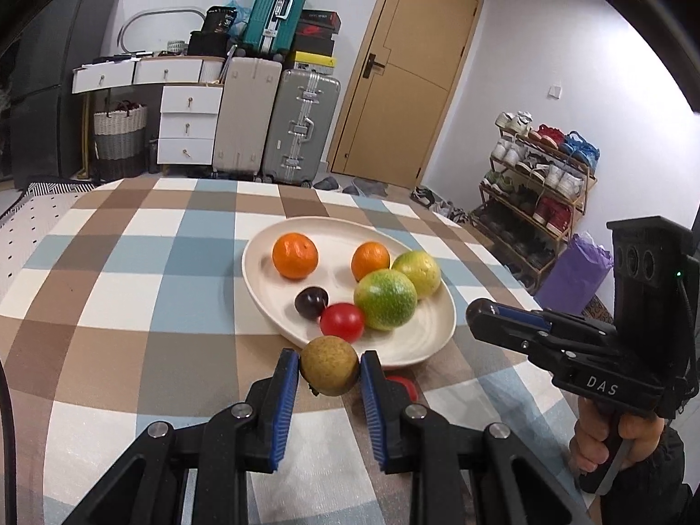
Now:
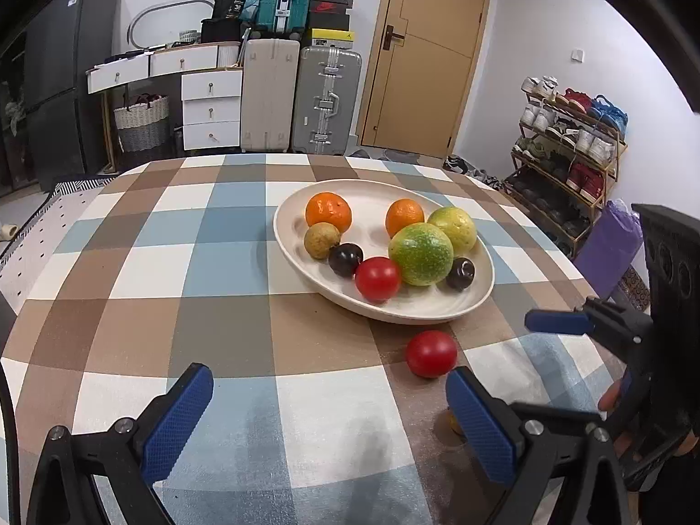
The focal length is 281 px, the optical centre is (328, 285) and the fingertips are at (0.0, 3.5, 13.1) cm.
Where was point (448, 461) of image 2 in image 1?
[408, 497]
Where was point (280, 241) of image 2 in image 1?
[246, 279]
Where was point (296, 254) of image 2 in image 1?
[262, 294]
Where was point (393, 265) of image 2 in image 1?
[358, 311]
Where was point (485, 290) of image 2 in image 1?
[447, 333]
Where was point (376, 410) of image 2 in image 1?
[339, 450]
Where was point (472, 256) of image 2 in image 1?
[435, 299]
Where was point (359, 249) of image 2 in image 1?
[324, 292]
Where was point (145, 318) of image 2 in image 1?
[113, 350]
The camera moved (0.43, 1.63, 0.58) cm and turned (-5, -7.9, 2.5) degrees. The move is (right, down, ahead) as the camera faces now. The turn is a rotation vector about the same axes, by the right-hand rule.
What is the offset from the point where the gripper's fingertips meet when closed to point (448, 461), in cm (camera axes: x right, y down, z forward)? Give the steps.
Same point in image 1: (408, 497)
Lens distortion: too large to triangulate
Depth by eye ≈ 14.5 cm
Right of the camera ≈ 7.8 cm
Down from the camera ≈ 11.6 cm
From the fingertips = (right, down, depth) - fingertips = (7.8, 11.6, 14.5) - (0.0, 3.5, 13.1) = (7.8, 8.1, 1.4) cm
Would closing now pinch that exact spot? no
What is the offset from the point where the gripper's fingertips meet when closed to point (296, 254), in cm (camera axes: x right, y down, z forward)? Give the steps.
Same point in image 1: (262, 294)
Lens distortion: too large to triangulate
Depth by eye ≈ 26.4 cm
Right of the camera = (x - centre x) · depth / focal length = (296 - 328) · 26.4 / 281 = -3.0 cm
Down from the camera = (y - centre y) · depth / focal length = (254 - 285) · 26.4 / 281 = -2.9 cm
From the fingertips = (right, down, depth) - fingertips = (-3.0, -2.9, 26.4) - (0.0, 3.5, 13.1) = (-3.0, -6.4, 13.3) cm
Would closing now pinch that exact spot? no
